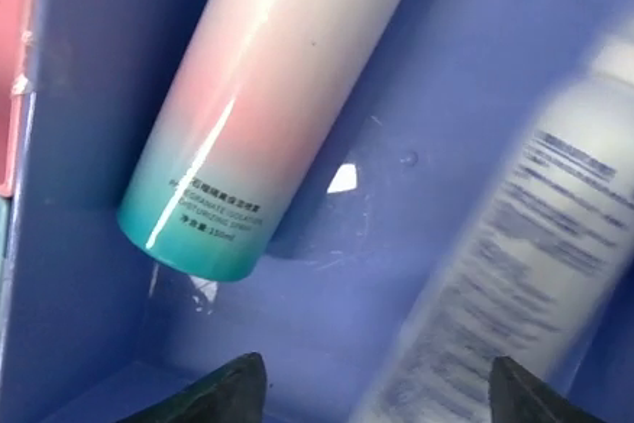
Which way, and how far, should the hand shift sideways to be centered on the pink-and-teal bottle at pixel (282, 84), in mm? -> 23 millimetres to the left.
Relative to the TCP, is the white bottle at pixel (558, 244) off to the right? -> yep
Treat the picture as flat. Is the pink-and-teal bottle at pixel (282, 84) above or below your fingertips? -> The pink-and-teal bottle at pixel (282, 84) appears above the fingertips in the picture.
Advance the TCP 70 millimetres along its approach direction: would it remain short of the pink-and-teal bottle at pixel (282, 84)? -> nope
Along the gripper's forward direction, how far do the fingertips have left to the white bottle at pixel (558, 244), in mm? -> The white bottle at pixel (558, 244) is 23 millimetres ahead.
